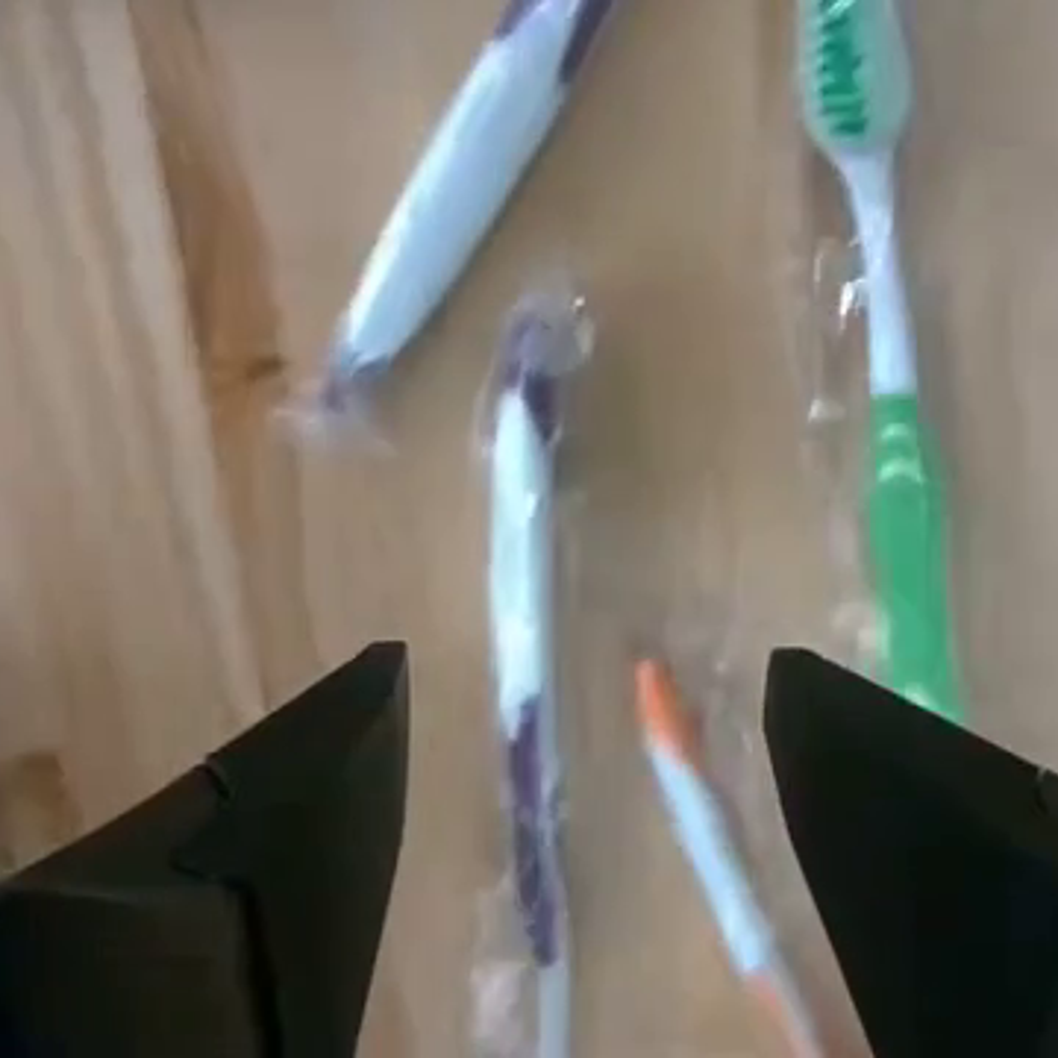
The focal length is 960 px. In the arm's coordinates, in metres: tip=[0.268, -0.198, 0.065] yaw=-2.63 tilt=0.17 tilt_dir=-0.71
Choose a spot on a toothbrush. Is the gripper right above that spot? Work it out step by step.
Toothbrush: pixel (856, 63)
Spot straight below the gripper: (580, 585)
Gap right in the picture ≈ 0.038 m
Gap up in the picture ≈ 0.080 m
Picture right, in the arm's axes = (cos(yaw), sin(yaw)) = (cos(-2.63), sin(-2.63)) = (-0.872, -0.490)
Picture up, in the arm's axes = (-sin(yaw), cos(yaw)) = (0.490, -0.872)
Move = gap right × picture right + gap up × picture up = 0.038 × (-0.872, -0.490) + 0.080 × (0.490, -0.872) = (0.006, -0.088) m
New position = tip + move = (0.268, -0.198) + (0.006, -0.088) = (0.274, -0.286) m
Length of the move = √(0.006² + (-0.088)²) = 0.088 m
Lined up (within 0.02 m)? 0.088 ≥ 0.02, so no
